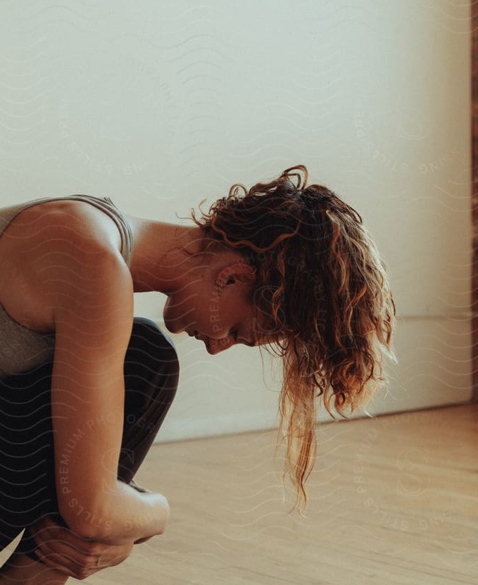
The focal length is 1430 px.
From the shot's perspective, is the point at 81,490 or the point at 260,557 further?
the point at 260,557

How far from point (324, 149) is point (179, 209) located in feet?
1.59

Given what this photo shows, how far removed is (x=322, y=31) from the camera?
153 inches

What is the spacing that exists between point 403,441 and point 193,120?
0.98 m

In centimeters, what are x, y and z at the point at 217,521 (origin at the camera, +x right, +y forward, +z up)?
(-4, 287, -46)

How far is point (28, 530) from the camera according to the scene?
173cm

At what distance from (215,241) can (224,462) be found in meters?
1.83

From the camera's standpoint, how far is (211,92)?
3.73m

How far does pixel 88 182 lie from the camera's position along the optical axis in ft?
11.7

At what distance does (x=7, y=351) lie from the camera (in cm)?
164

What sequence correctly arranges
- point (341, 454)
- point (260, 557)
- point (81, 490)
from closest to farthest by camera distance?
point (81, 490)
point (260, 557)
point (341, 454)

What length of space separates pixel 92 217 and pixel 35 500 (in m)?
0.34

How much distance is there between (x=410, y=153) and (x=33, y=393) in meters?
2.62

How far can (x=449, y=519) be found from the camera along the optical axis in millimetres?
2901

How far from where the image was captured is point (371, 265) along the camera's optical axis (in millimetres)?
1634

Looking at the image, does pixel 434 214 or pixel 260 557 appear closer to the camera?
pixel 260 557

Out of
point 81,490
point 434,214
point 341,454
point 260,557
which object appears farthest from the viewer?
point 434,214

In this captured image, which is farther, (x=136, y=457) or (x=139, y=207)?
(x=139, y=207)

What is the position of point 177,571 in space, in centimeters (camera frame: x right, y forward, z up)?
(-11, 250, -49)

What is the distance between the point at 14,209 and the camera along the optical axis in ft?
5.40

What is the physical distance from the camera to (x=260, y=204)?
165 centimetres

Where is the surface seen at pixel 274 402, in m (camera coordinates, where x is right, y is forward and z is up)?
(0.10, 3.93, -0.30)

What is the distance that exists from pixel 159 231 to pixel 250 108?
2146 millimetres
